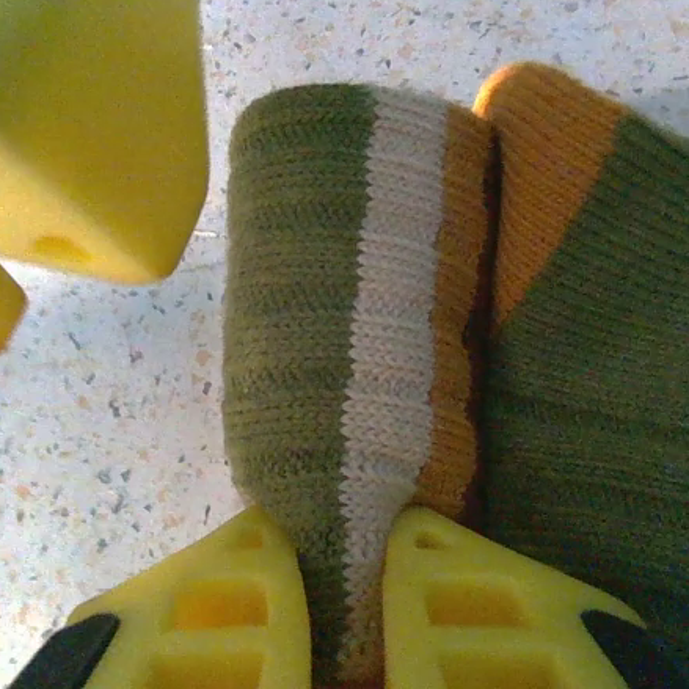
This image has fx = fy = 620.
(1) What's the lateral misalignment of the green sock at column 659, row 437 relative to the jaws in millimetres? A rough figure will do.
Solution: Right: 47 mm
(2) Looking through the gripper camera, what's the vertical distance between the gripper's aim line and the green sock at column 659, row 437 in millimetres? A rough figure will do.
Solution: Up: 15 mm
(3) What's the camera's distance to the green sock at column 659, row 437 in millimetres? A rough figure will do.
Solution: Approx. 93 mm
